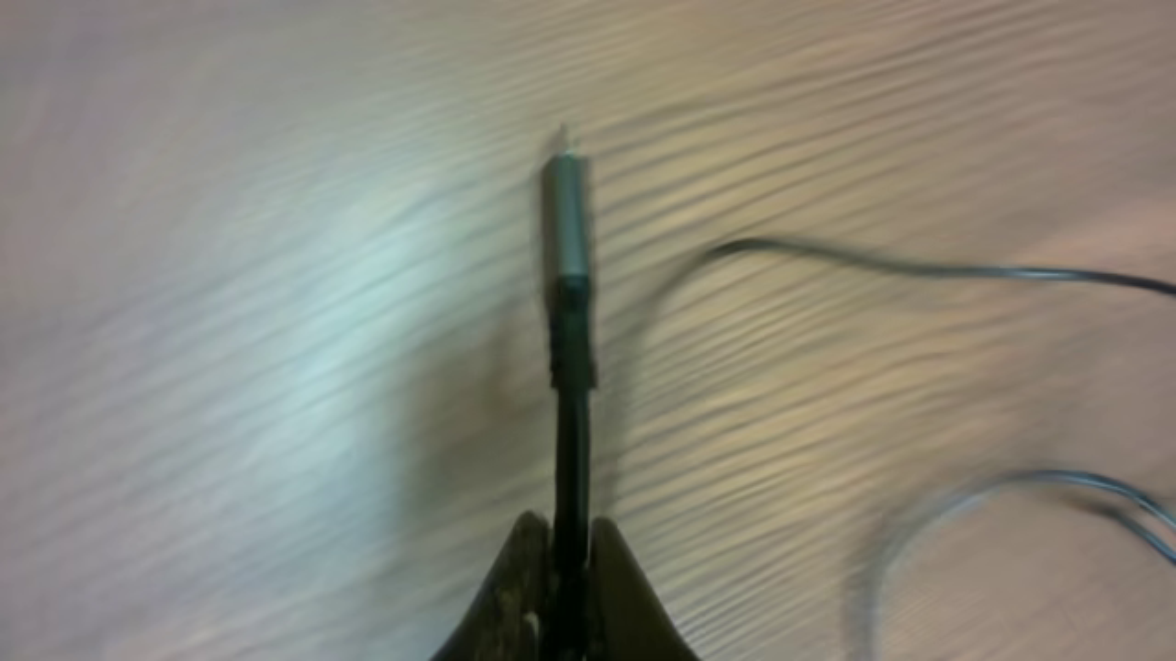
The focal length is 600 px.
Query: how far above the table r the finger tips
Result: ~14.2 cm
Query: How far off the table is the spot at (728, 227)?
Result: ~0.0 cm
